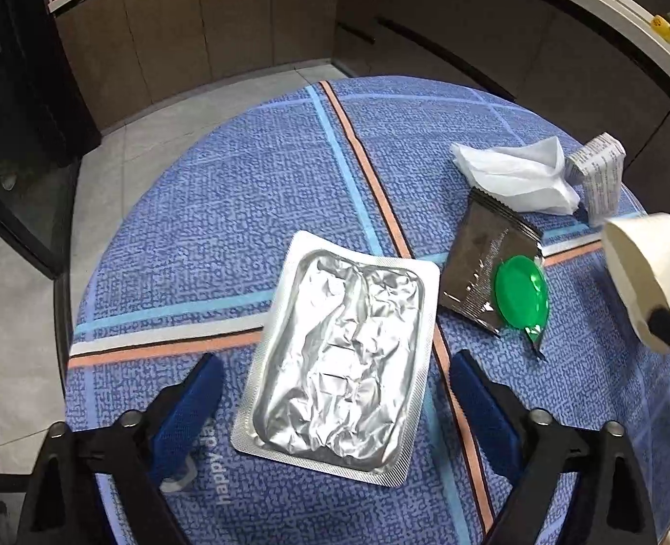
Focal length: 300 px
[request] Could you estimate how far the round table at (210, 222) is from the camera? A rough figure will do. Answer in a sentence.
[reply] The depth of the round table at (210, 222) is 15 centimetres.
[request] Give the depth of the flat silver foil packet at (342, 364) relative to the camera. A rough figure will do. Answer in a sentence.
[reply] The distance between the lens and the flat silver foil packet at (342, 364) is 11 centimetres.
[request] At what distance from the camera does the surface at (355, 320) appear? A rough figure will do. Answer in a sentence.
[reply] In camera coordinates, the surface at (355, 320) has a depth of 12 centimetres.
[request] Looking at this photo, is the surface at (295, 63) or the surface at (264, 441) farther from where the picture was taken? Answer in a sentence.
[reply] Between the surface at (295, 63) and the surface at (264, 441), the greater distance from the camera belongs to the surface at (295, 63).
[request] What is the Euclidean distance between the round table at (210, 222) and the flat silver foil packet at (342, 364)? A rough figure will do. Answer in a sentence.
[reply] The distance from the round table at (210, 222) to the flat silver foil packet at (342, 364) is 10 centimetres.
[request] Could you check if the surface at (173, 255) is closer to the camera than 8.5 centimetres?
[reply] no
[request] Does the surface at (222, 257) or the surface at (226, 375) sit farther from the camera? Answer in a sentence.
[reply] Between the surface at (222, 257) and the surface at (226, 375), the object deeper in the scene is the surface at (222, 257).
